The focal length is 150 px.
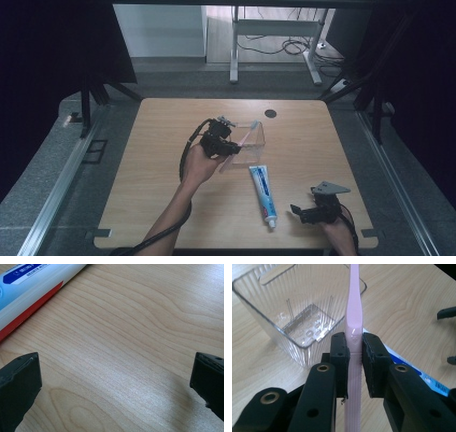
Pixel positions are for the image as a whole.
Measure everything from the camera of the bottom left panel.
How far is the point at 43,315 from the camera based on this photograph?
0.14 metres

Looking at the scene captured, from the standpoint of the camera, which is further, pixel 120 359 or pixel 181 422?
pixel 120 359

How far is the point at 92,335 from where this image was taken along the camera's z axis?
0.13m

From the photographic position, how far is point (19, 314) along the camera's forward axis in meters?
0.12

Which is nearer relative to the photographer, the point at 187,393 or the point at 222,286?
the point at 187,393

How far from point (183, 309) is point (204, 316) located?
0.70 inches

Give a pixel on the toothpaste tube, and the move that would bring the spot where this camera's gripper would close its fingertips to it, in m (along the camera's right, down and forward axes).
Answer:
(6, 302), offset (-0.081, -0.041, -0.004)

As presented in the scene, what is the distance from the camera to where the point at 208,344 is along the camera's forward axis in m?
0.12

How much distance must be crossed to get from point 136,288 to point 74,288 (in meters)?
0.06

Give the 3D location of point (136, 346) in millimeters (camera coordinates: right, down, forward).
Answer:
(19, -1, 122)

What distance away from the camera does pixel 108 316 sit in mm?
138

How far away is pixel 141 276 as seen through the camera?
16.5 cm

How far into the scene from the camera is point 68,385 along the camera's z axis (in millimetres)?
106

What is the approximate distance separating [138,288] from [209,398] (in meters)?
0.12

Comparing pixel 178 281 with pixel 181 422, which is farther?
pixel 178 281

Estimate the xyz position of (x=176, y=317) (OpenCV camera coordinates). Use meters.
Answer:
(0.056, -0.027, 0.137)

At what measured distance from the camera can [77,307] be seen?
0.14 m

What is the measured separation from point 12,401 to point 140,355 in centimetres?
8.7
